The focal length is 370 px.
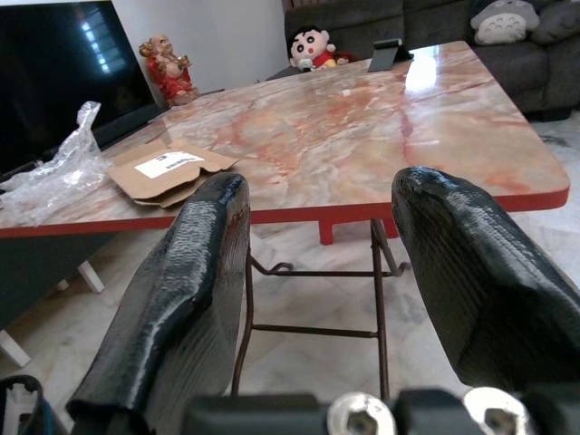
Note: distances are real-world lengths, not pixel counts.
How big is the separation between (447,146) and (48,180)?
23.70 inches

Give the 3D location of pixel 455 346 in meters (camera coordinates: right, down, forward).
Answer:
(0.033, 0.025, 0.070)

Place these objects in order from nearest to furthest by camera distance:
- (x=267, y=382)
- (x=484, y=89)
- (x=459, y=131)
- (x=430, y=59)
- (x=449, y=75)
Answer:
(x=459, y=131)
(x=484, y=89)
(x=449, y=75)
(x=430, y=59)
(x=267, y=382)

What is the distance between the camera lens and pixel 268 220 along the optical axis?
0.40 m

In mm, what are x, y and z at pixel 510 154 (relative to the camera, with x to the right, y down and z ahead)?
(233, -62, 380)

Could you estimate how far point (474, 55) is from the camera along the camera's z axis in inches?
31.13

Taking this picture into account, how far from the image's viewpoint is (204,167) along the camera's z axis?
0.56 m

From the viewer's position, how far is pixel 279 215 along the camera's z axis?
0.40 metres

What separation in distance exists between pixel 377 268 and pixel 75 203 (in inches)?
26.37

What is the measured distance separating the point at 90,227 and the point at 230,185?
1.691 feet

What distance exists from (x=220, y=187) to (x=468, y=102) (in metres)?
0.57

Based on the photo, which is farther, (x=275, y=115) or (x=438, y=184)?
(x=275, y=115)

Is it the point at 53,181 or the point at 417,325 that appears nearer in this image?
the point at 53,181

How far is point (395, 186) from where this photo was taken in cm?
9.6

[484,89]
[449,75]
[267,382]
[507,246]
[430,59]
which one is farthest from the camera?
[267,382]

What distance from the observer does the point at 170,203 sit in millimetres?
489

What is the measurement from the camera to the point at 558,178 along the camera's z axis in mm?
321

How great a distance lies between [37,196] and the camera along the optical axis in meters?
0.59

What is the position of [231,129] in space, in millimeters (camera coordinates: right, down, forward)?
(-114, -177, 767)

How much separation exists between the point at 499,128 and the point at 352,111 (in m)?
0.26

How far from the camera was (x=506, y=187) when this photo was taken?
330mm

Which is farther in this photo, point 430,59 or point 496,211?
point 430,59
